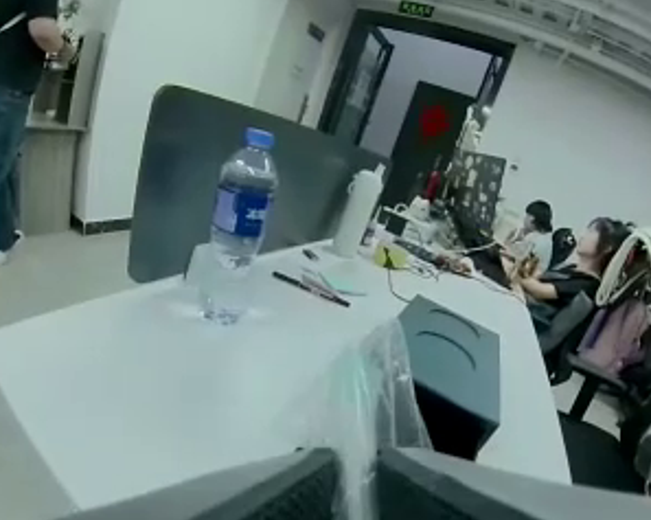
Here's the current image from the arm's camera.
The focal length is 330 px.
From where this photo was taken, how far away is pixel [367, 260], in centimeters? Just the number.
84.2
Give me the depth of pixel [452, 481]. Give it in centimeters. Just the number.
6.7
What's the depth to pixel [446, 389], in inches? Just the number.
11.6
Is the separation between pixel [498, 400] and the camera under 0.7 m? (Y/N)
Y
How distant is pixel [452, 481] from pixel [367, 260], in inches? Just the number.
30.7
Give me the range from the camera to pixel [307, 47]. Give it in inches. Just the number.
127.3
